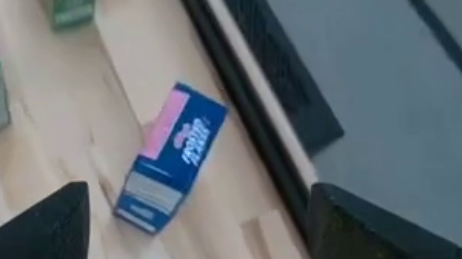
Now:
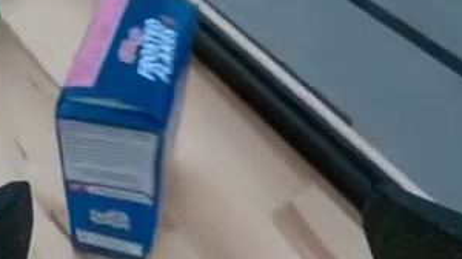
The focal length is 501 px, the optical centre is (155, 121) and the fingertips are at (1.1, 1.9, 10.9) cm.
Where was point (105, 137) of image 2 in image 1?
[154, 184]
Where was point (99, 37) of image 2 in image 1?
[165, 124]
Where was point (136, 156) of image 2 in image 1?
[169, 194]
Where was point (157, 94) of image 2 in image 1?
[189, 174]
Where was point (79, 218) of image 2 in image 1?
[123, 205]
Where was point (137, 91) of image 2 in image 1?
[178, 170]
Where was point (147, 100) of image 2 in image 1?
[182, 177]
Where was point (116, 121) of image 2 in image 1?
[163, 181]
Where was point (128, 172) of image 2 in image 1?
[161, 198]
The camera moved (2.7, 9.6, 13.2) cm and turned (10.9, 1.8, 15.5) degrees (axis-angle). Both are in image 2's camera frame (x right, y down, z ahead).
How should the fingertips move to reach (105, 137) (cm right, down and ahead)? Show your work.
In image 1: (154, 184)
Lens distortion: small
Corrected for the turn = (154, 184) rotated by (-10.9, -1.8, -15.5) degrees = (169, 283)
Disparity in y = 283 - 137 = 146 px
Pixels from centre = 283 - 121 = 162 px
Depth = (focal length * move down - pixels from centre * move ahead) / disparity = (501 * 9.6 - 162 * 13.2) / 146 = (4809.6 - 2138.4) / 146 = 2671.2 / 146 = 18.3 cm
Right of the camera = (x - centre x) * depth / focal length = (105 - 155) * 18.3 / 501 = -1.8 cm
Down from the camera = (y - centre y) * depth / focal length = (137 - 121) * 18.3 / 501 = 0.6 cm
From the fingertips = (right, down, depth) - fingertips = (-1.8, 0.6, 18.3) - (1.1, 1.9, 10.9) = (-2.9, -1.3, 7.4) cm
Between the fingers? no
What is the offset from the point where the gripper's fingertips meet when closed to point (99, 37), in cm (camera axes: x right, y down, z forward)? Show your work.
In image 1: (165, 124)
Lens distortion: small
Corrected for the turn = (165, 124) rotated by (-10.9, -1.8, -15.5) degrees = (163, 219)
Disparity in y = 219 - 37 = 182 px
Pixels from centre = 219 - 121 = 98 px
Depth = (focal length * move down - pixels from centre * move ahead) / disparity = (501 * 9.6 - 98 * 13.2) / 182 = (4809.6 - 1293.6) / 182 = 3516 / 182 = 19.3 cm
Right of the camera = (x - centre x) * depth / focal length = (99 - 155) * 19.3 / 501 = -2.2 cm
Down from the camera = (y - centre y) * depth / focal length = (37 - 121) * 19.3 / 501 = -3.2 cm
From the fingertips = (right, down, depth) - fingertips = (-2.2, -3.2, 19.3) - (1.1, 1.9, 10.9) = (-3.3, -5.1, 8.4) cm
Between the fingers? no
